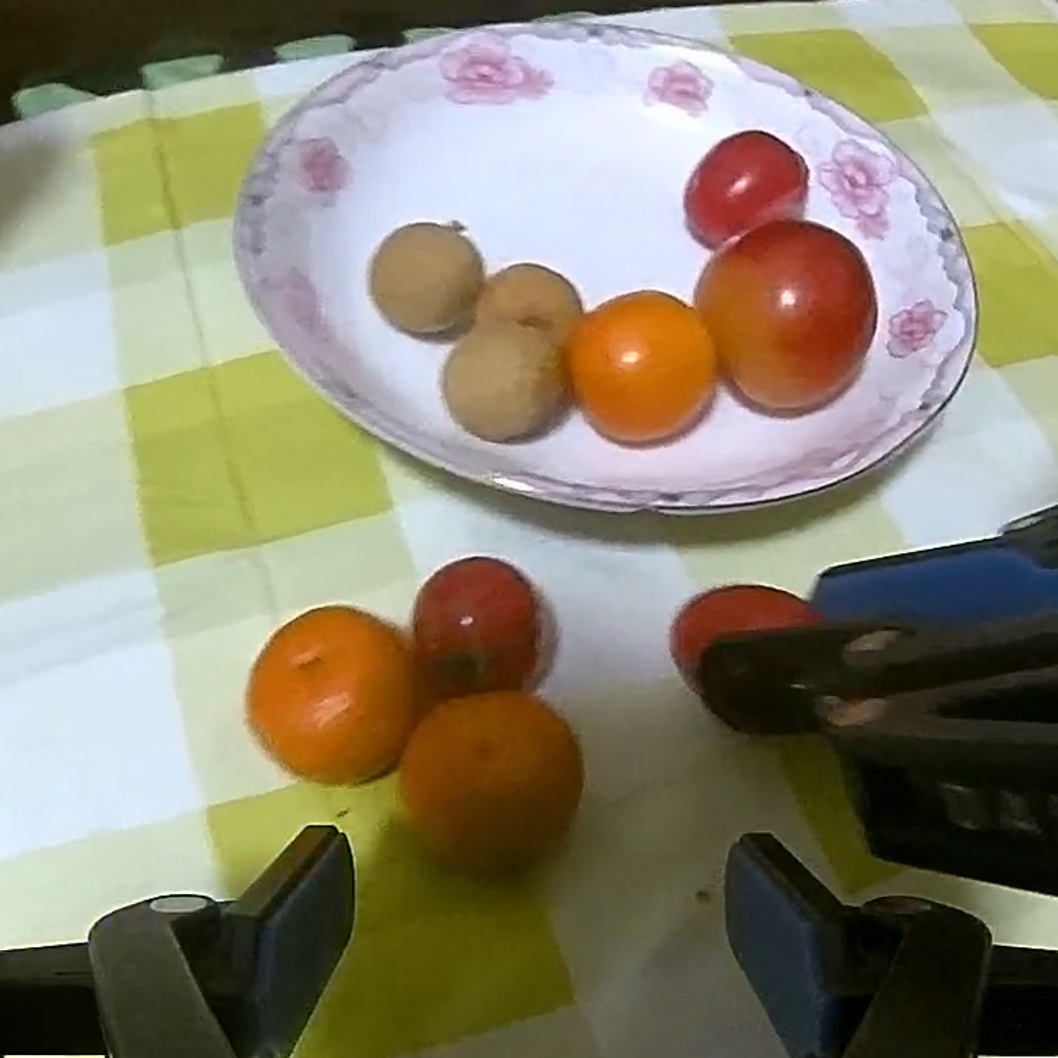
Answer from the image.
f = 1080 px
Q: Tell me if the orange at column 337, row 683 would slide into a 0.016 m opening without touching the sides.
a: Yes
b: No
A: b
